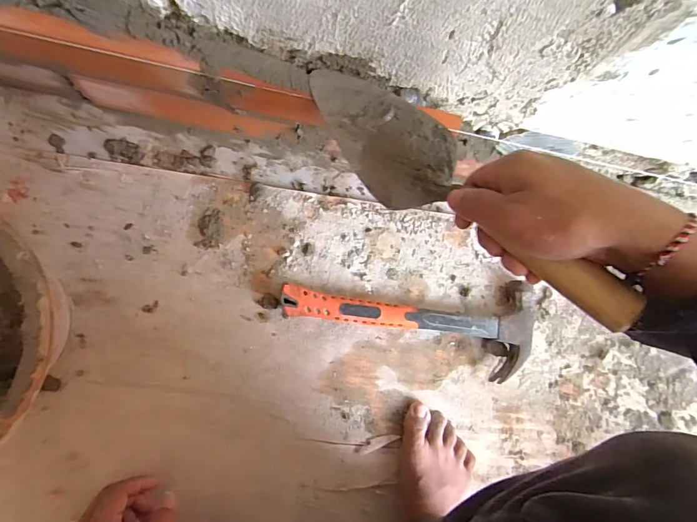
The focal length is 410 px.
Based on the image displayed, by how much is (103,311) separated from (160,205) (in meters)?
0.134

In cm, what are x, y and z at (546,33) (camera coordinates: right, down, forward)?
(14.1, -16.1, 29.3)

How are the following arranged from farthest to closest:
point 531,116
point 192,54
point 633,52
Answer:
point 531,116 > point 192,54 > point 633,52

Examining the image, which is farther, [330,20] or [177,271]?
[177,271]

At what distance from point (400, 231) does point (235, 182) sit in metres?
0.210

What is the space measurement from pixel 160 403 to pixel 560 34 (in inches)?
20.33

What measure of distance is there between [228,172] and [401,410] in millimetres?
358

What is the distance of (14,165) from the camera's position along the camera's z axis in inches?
17.53

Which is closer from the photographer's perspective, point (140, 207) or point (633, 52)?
point (633, 52)

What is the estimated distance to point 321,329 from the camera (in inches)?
19.55

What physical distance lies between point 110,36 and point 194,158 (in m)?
0.155

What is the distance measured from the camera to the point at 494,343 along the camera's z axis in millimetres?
521

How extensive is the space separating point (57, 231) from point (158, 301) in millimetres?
131

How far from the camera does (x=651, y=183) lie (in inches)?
23.20

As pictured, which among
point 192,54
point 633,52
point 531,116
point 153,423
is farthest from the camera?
point 153,423

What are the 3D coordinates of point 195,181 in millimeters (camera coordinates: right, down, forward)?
(-179, -93, 484)

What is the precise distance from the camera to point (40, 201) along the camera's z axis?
453mm

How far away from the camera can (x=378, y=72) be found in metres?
0.367

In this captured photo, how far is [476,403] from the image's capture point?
20.77 inches

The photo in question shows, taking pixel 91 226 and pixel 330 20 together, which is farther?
pixel 91 226

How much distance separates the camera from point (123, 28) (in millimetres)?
347

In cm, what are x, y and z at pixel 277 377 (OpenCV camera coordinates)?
(-8.4, 13.8, 48.8)

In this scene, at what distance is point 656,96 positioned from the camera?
363 millimetres
